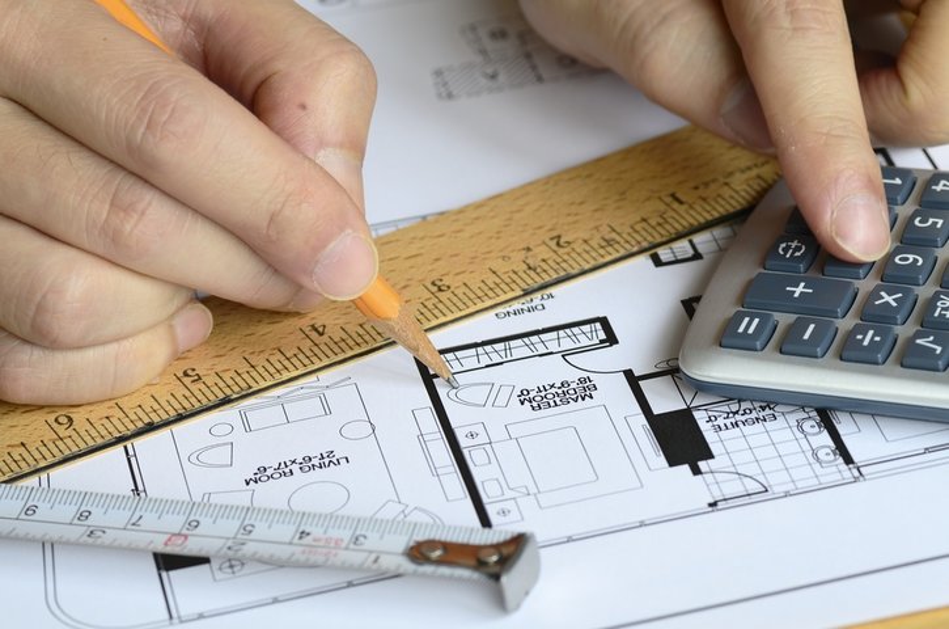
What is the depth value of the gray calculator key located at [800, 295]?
359 millimeters.

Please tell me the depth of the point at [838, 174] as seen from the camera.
366 millimeters.

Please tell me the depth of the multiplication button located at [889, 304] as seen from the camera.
351 millimeters.

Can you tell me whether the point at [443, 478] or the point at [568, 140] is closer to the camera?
The point at [443, 478].

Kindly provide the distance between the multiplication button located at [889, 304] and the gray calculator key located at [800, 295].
17 millimeters.

